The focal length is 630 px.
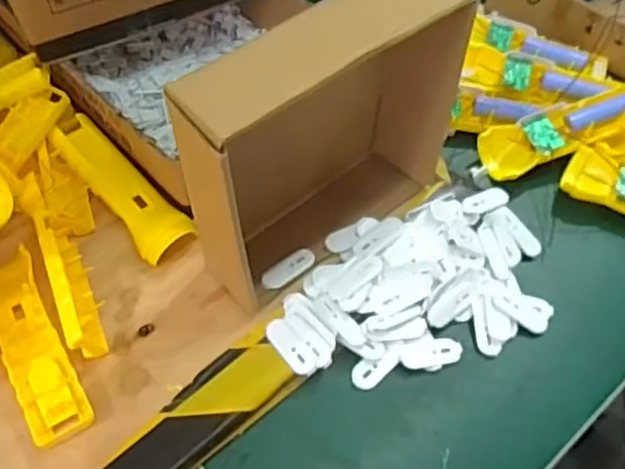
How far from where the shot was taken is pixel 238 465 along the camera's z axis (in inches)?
17.81

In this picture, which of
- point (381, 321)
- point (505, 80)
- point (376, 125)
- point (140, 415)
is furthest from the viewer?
point (505, 80)

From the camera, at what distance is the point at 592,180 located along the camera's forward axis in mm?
583

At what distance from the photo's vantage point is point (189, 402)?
0.460m

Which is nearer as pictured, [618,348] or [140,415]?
[140,415]

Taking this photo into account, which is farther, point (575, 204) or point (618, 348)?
point (575, 204)

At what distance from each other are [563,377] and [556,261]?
0.328 ft

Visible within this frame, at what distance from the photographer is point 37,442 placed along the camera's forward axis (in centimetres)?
42.4

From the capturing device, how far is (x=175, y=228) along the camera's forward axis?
0.517 meters

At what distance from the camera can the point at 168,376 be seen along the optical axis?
18.44 inches

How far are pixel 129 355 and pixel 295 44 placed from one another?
0.866ft

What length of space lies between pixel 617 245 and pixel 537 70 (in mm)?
191

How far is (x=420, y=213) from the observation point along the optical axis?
53.8 centimetres

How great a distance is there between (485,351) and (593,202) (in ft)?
0.587

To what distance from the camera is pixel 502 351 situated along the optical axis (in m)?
0.502

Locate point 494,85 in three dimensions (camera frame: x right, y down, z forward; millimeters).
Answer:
(175, -144, 627)

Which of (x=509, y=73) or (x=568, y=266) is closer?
(x=568, y=266)

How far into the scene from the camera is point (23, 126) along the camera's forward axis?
0.544 meters

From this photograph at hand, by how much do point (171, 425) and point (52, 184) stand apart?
0.228 meters

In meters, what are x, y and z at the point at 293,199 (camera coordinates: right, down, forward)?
(-0.016, -0.030, 0.532)

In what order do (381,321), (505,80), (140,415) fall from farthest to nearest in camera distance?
(505,80)
(381,321)
(140,415)

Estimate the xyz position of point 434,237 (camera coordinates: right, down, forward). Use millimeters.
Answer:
(100, 3, 528)

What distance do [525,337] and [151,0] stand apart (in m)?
0.418
